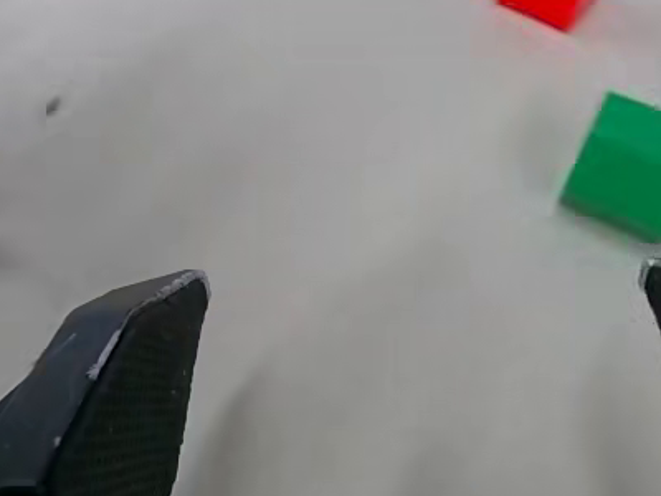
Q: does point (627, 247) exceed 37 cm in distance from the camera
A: no
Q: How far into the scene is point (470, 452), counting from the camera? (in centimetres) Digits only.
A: 13
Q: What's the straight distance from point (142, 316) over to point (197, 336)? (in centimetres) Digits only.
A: 2
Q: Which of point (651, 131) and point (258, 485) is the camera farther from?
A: point (651, 131)
